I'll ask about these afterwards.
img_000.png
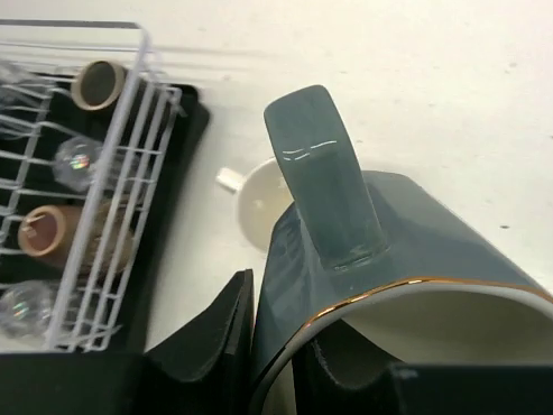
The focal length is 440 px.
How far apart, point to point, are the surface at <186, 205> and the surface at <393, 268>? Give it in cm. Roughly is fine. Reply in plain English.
The 3D distance between the surface at <186, 205> and the surface at <393, 268> comes to 41 cm.
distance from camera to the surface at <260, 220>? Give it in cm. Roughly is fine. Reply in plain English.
Judging by eye, the surface at <260, 220> is 36 cm from the camera.
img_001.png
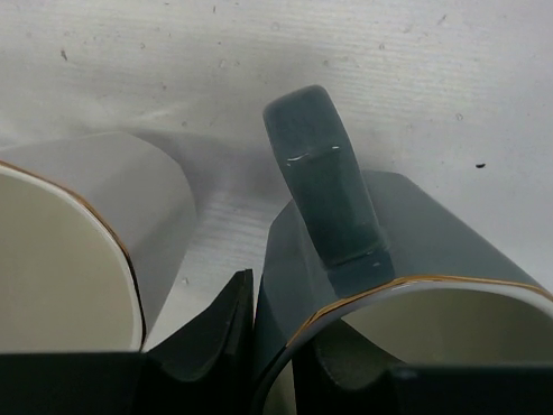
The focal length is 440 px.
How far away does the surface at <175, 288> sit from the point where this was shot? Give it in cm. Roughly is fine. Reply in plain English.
The surface at <175, 288> is at a depth of 24 cm.
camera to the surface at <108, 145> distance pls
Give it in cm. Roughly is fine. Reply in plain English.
The camera is separated from the surface at <108, 145> by 18 cm.
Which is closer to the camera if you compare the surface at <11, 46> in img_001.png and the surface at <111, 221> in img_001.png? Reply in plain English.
Comparing how far the surface at <11, 46> in img_001.png and the surface at <111, 221> in img_001.png are from the camera, the nearer is the surface at <111, 221> in img_001.png.
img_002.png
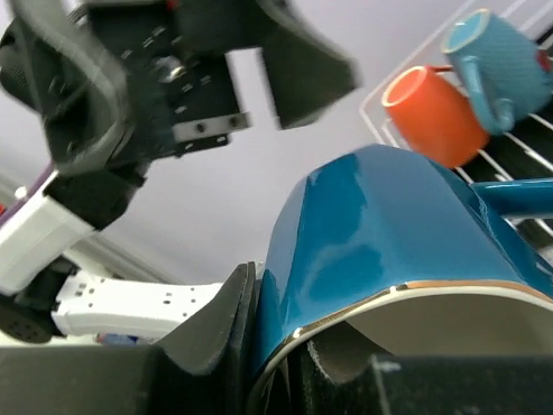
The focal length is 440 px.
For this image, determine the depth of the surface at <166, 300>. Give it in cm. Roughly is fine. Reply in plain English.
The camera depth at the surface at <166, 300> is 49 cm.
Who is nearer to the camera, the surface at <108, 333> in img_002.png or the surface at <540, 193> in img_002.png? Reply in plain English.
Of the surface at <108, 333> in img_002.png and the surface at <540, 193> in img_002.png, the camera is closer to the surface at <540, 193> in img_002.png.
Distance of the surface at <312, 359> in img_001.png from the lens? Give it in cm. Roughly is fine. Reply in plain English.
The photo places the surface at <312, 359> in img_001.png at a depth of 7 cm.
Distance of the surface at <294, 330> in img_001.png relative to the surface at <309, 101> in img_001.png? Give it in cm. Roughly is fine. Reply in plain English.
The estimated distance from the surface at <294, 330> in img_001.png to the surface at <309, 101> in img_001.png is 5 cm.
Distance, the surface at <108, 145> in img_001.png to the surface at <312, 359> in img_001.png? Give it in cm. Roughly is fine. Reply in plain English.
The Euclidean distance from the surface at <108, 145> in img_001.png to the surface at <312, 359> in img_001.png measures 14 cm.
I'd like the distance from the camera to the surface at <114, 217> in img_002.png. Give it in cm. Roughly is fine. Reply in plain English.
The surface at <114, 217> in img_002.png appears at a camera distance of 37 cm.
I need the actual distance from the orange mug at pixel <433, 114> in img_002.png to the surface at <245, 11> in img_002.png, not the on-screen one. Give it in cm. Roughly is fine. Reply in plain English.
The 3D distance between the orange mug at pixel <433, 114> in img_002.png and the surface at <245, 11> in img_002.png comes to 28 cm.
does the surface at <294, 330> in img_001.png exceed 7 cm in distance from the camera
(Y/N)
Y
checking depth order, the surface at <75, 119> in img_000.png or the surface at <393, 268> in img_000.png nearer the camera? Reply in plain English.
Weighing the surface at <75, 119> in img_000.png against the surface at <393, 268> in img_000.png for camera distance, the nearer is the surface at <393, 268> in img_000.png.
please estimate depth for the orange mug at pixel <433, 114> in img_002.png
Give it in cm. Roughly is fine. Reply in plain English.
Along the camera's viewing axis, the orange mug at pixel <433, 114> in img_002.png is 46 cm out.
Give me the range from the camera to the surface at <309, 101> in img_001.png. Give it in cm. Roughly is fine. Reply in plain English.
Looking through the camera, the surface at <309, 101> in img_001.png is about 10 cm away.
